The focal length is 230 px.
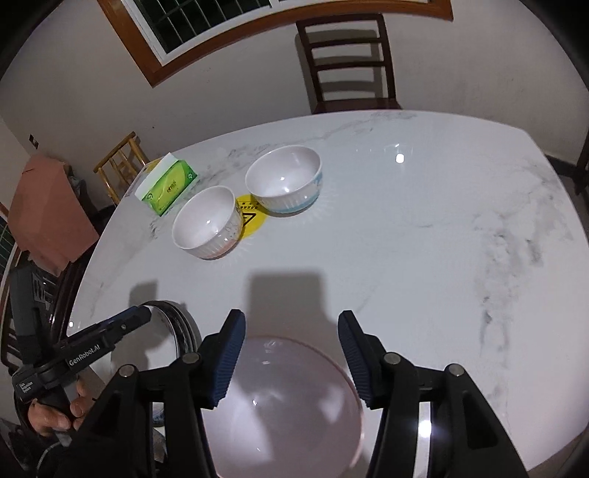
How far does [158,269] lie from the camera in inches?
14.87

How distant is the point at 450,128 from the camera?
340 millimetres

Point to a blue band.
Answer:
[285,180]

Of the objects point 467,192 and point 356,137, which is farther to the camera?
point 356,137

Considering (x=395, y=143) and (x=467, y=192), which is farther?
(x=395, y=143)

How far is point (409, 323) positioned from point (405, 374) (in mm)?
177

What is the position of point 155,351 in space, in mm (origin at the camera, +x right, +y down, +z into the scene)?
(-209, 151, 281)

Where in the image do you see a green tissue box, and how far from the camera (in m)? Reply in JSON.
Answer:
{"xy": [168, 188], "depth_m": 0.445}

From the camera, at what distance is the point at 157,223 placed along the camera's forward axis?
45.9 centimetres

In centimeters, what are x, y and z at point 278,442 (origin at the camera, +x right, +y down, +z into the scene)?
(-1.3, 20.4, 18.1)

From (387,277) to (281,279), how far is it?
131 millimetres

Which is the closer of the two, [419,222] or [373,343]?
[373,343]

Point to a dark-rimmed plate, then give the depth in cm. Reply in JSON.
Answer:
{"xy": [180, 324], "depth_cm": 26.6}

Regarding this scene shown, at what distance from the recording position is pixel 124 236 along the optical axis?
0.496 meters

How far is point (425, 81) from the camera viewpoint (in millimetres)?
678

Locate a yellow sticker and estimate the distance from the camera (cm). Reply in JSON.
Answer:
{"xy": [252, 217], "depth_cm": 36.1}

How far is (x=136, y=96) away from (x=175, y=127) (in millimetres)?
371

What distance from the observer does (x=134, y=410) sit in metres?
0.045

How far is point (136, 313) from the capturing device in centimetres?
18.6

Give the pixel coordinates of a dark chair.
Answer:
(350, 63)

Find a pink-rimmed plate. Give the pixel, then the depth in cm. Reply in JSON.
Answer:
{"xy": [287, 405], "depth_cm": 20.2}

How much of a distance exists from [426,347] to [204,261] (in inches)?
13.20

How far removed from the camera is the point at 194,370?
69 mm
